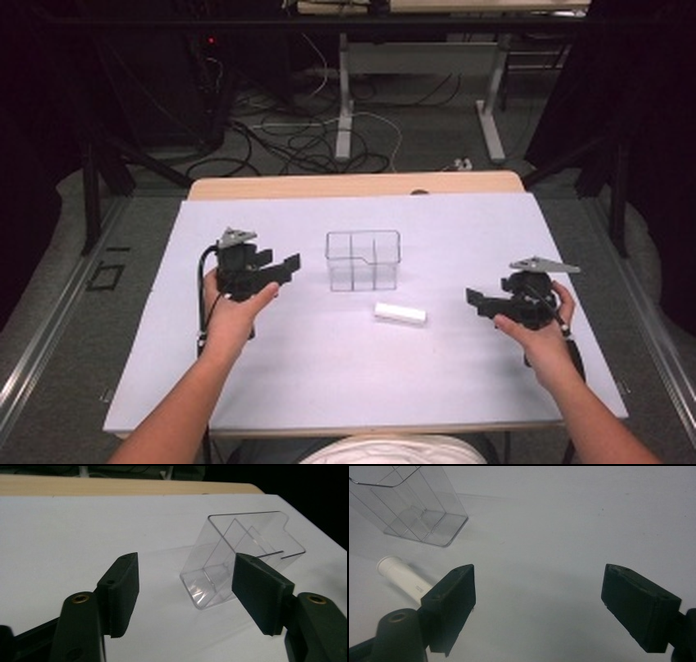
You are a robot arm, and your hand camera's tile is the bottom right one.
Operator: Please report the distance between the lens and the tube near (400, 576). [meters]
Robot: 0.181m.
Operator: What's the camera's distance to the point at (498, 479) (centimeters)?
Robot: 29.5cm.
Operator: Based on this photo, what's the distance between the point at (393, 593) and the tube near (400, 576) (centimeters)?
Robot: 3.3cm.
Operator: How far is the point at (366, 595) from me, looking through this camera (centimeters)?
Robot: 20.4cm.
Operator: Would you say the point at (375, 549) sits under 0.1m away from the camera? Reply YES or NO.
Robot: NO.
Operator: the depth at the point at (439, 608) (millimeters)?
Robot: 63mm.
